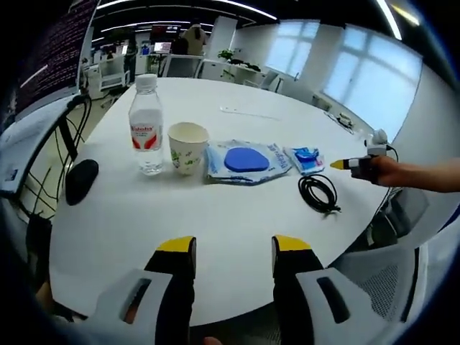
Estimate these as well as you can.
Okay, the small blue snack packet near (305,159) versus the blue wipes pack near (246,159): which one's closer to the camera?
Closer: the blue wipes pack
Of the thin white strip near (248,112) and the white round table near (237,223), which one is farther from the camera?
The thin white strip is further away.
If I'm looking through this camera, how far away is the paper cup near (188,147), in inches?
8.9 inches from the camera.
